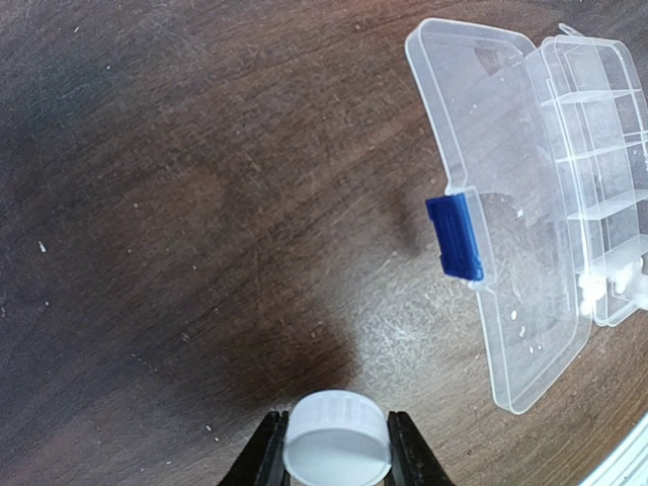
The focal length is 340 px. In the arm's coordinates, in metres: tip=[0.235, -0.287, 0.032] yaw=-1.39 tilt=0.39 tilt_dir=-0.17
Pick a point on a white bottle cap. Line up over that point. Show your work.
White bottle cap: pixel (336, 446)
Where the gripper would land: (336, 429)
Offset right in the image ≈ -0.003 m
Offset up in the image ≈ 0.008 m, after correcting for the viewing angle (in raw pixels, the point is below the landing spot)
Image right, in the arm's axes = (cos(yaw), sin(yaw)) = (cos(-1.39), sin(-1.39)) = (0.180, -0.984)
Image up, in the arm's axes = (-sin(yaw), cos(yaw)) = (0.984, 0.180)
Move = offset right * image right + offset up * image up = -0.003 * (0.180, -0.984) + 0.008 * (0.984, 0.180) = (0.007, 0.004) m
Target = tip + move = (0.235, -0.287) + (0.007, 0.004) = (0.242, -0.283) m
Distance to move = sqrt(0.007^2 + 0.004^2) = 0.008 m
Already lined up (within 0.02 m)? 0.008 < 0.02, so yes
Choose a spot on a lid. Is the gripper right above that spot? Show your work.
Lid: pixel (478, 73)
Where the gripper would land: (336, 429)
Offset right in the image ≈ 0.058 m
Offset up in the image ≈ 0.122 m
Image right, in the arm's axes = (cos(yaw), sin(yaw)) = (cos(-1.39), sin(-1.39)) = (0.180, -0.984)
Image up, in the arm's axes = (-sin(yaw), cos(yaw)) = (0.984, 0.180)
Move = offset right * image right + offset up * image up = 0.058 * (0.180, -0.984) + 0.122 * (0.984, 0.180) = (0.130, -0.035) m
Target = tip + move = (0.235, -0.287) + (0.130, -0.035) = (0.365, -0.322) m
Distance to move = sqrt(0.130^2 + (-0.035)^2) = 0.135 m
Lined up (within 0.02 m)? 0.135 >= 0.02, so no
